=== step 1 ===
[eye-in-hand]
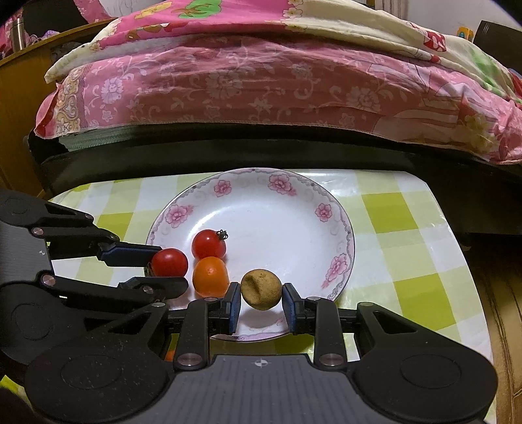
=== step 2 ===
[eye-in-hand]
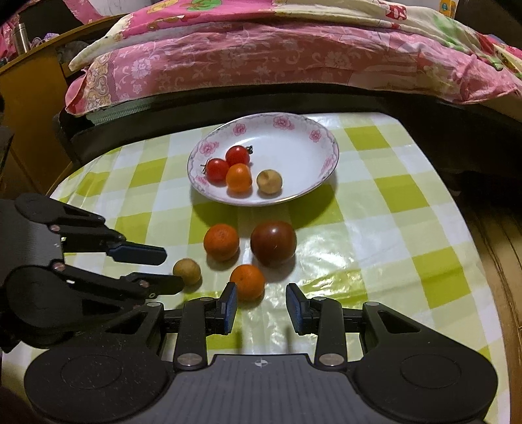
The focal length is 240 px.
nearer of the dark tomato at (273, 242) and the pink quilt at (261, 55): dark tomato
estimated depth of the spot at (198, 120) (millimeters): 375
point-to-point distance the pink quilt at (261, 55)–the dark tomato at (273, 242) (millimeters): 296
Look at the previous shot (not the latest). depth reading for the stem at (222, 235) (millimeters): 205
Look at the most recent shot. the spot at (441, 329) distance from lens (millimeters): 155
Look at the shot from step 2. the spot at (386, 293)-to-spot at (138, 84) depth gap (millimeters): 138
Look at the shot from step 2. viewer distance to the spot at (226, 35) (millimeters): 290
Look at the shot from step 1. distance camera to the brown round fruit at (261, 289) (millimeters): 140
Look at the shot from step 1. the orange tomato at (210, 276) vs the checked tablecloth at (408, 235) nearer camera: orange tomato
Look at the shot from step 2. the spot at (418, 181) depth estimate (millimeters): 254
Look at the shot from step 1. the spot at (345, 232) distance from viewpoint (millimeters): 198
